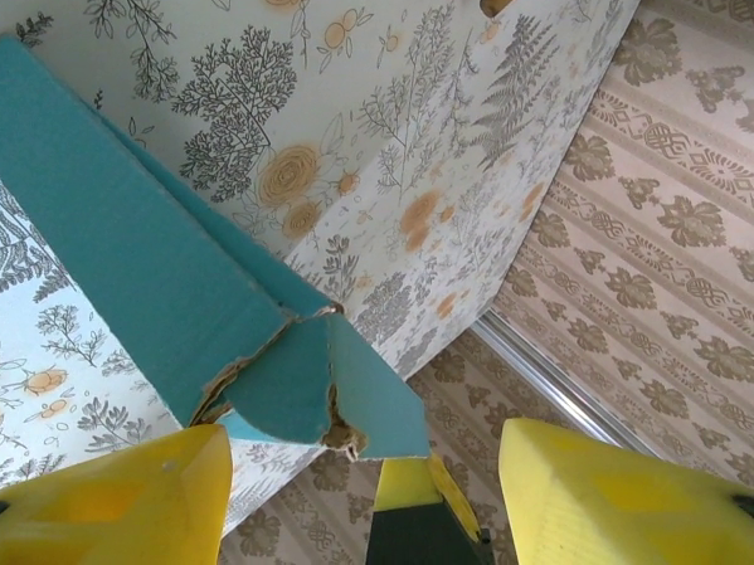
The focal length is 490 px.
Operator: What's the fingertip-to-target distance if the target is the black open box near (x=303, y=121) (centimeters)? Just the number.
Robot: not in view
